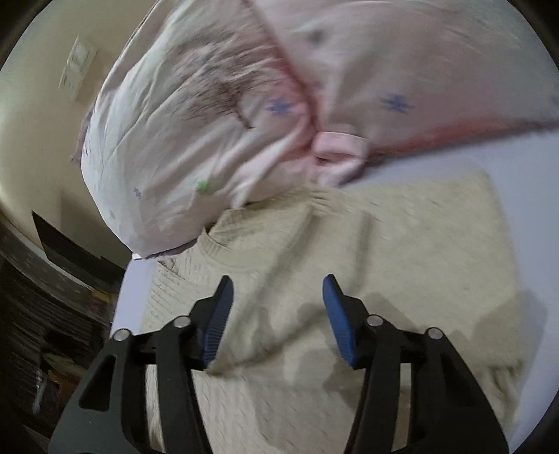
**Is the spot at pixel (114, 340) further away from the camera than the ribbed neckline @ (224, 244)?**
No.

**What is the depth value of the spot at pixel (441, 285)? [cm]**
12.7 cm.

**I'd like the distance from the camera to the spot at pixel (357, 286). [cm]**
16.7 cm.

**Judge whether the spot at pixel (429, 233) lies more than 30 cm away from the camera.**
No.

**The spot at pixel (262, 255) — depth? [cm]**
24.4 cm.

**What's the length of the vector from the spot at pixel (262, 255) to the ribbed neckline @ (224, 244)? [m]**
0.072 m.

